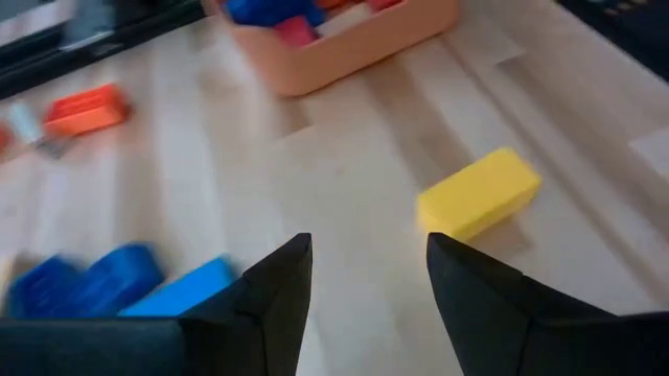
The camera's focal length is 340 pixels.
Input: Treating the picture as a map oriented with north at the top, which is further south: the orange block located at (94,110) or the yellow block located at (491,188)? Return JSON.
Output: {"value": "the yellow block"}
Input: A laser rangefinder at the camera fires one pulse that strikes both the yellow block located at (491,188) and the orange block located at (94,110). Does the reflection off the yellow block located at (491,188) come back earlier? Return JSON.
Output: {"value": "yes"}
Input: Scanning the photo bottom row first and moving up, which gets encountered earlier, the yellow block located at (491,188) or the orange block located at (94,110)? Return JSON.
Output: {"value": "the yellow block"}
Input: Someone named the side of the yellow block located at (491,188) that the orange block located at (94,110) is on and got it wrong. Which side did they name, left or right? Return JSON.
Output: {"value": "right"}
